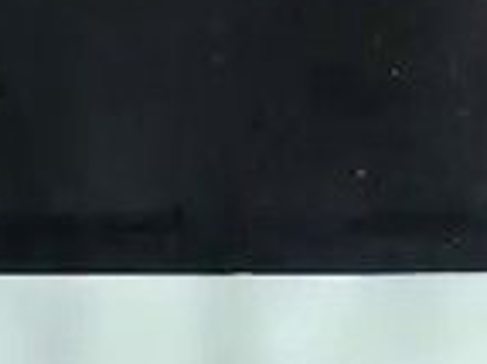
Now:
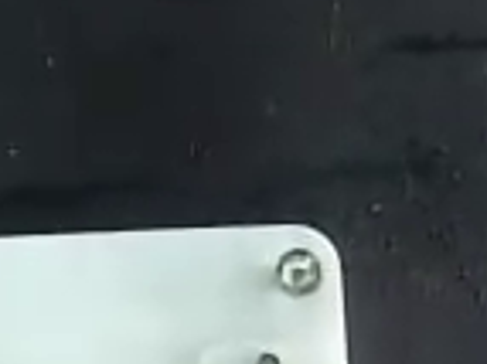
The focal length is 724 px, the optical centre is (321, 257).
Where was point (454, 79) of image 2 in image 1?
out of view
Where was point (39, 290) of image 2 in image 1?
[418, 335]
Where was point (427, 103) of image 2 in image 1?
out of view
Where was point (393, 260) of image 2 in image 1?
out of view
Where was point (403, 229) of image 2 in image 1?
out of view
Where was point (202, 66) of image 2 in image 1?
out of view
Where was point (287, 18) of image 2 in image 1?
out of view
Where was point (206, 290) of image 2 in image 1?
out of view
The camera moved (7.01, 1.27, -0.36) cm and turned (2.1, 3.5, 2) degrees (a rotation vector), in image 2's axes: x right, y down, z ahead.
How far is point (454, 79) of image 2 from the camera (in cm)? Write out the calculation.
In image 1: out of view, so can't triangulate
Depth ≈ 17.3 cm
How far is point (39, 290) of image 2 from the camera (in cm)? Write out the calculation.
In image 1: (418, 335)
Lens distortion: too large to triangulate
Depth ≈ 14.4 cm
